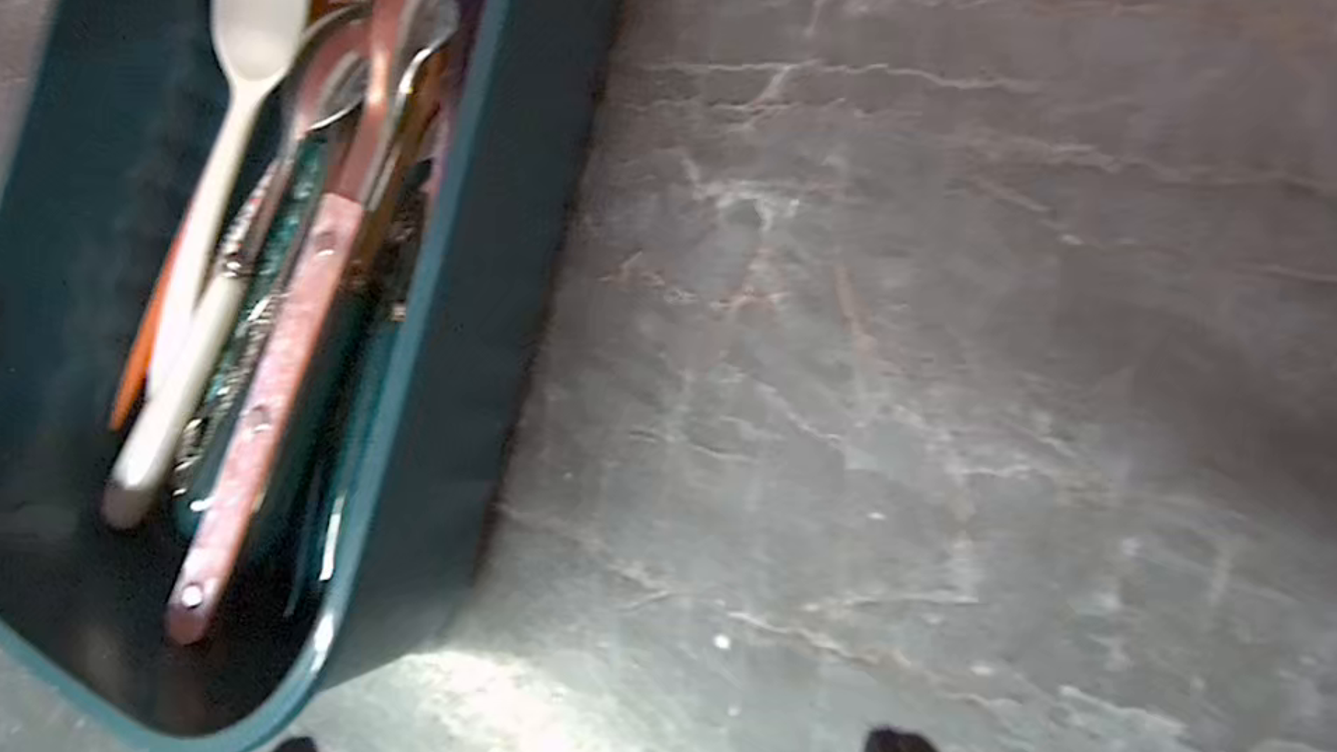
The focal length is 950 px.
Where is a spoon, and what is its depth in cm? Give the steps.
Location: (332, 58)
Endpoints: (120, 528), (360, 13)
Span in the image = √((360 − 120)² + (528 − 13)²) = 568 px
Real span ≈ 16.2 cm
Distance from the camera = focal length × real span / span in the image = 950 × 16.2 / 568 = 27.1 cm
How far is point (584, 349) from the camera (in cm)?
24.8
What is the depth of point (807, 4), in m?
0.24
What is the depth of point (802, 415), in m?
0.22
